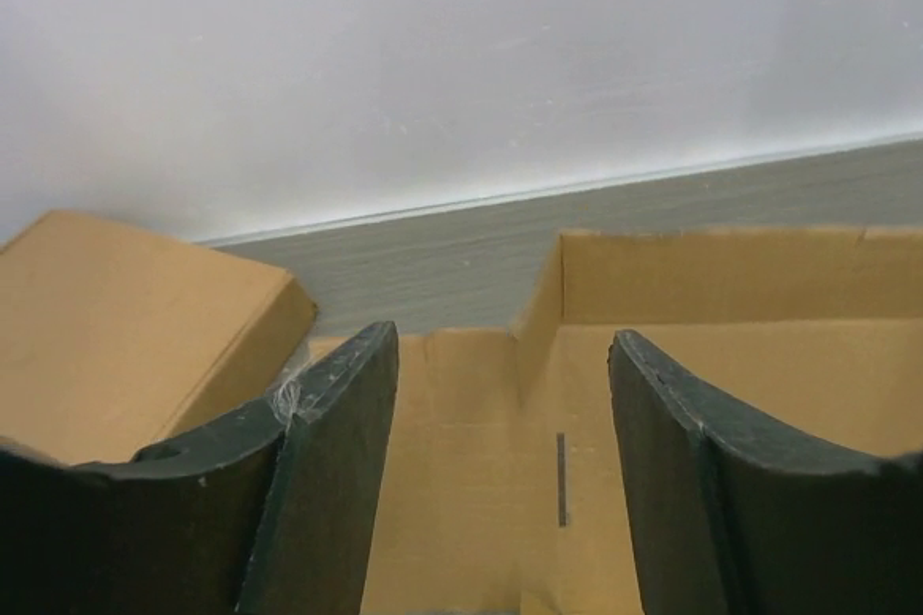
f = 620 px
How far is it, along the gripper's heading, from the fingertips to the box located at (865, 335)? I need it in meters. 0.071 meters from the fingertips.
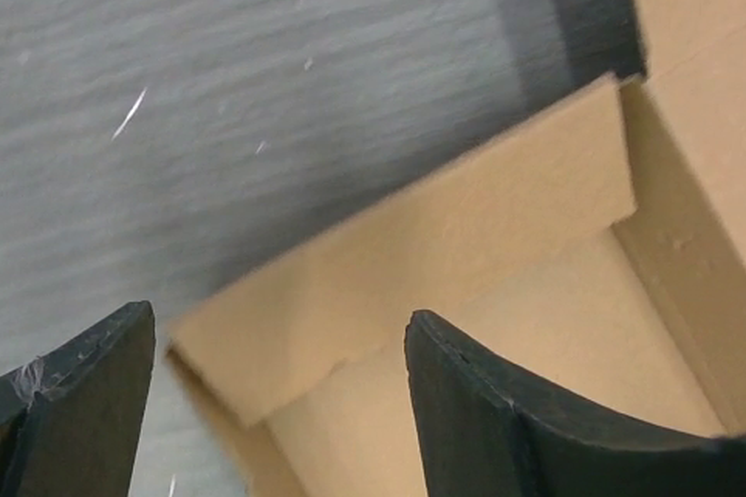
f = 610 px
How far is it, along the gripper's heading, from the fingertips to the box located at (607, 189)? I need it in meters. 0.074 meters from the fingertips.
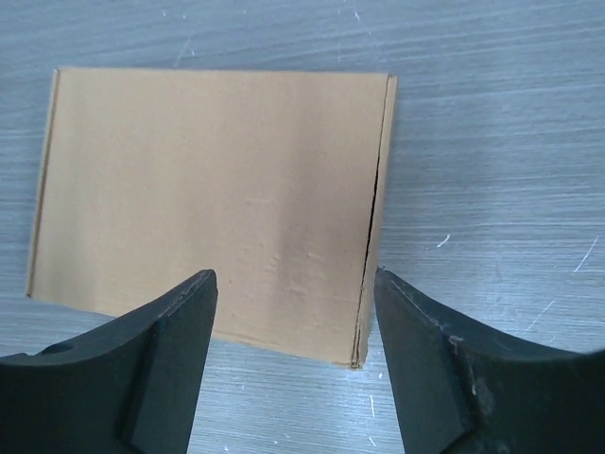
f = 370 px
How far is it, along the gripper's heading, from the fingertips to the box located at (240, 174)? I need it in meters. 0.106 meters from the fingertips.
